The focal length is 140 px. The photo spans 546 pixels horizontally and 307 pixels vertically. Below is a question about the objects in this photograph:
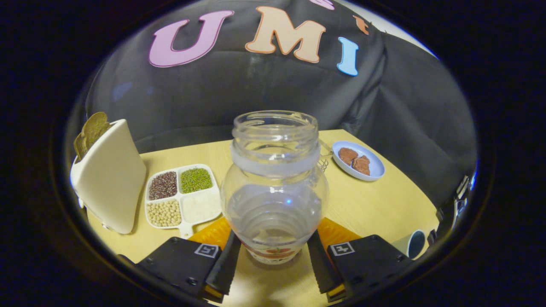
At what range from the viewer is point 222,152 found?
1.123 feet

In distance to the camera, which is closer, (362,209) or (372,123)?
(362,209)

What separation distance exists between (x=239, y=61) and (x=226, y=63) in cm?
4.5

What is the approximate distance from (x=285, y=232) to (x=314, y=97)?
0.638 meters

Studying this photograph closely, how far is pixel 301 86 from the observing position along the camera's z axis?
0.501 metres

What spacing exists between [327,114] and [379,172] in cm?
43.9

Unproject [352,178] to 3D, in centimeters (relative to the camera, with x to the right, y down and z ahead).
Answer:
(20.9, 6.0, 33.9)

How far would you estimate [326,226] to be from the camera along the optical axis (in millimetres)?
103

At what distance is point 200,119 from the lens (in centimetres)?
42.7

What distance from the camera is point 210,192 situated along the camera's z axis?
0.728 ft

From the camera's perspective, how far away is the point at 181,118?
0.388m

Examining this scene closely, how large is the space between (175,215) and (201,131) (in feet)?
1.269

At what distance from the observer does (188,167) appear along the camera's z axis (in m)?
0.260

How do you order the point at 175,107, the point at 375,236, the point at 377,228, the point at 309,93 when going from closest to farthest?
the point at 375,236, the point at 377,228, the point at 175,107, the point at 309,93

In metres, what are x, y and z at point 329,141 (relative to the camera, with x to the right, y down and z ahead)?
(0.202, -0.076, 0.498)

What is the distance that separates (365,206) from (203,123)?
573 mm

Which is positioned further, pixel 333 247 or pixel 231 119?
pixel 231 119

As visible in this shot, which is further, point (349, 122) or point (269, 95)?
point (349, 122)

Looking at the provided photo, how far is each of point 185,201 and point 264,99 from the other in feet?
1.512

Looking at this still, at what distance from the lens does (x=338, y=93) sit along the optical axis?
59.2cm

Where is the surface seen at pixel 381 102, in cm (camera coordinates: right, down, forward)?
(75.7, -47.3, 70.9)

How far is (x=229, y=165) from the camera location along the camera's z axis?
1.000 feet

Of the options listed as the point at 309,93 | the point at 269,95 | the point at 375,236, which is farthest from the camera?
the point at 309,93
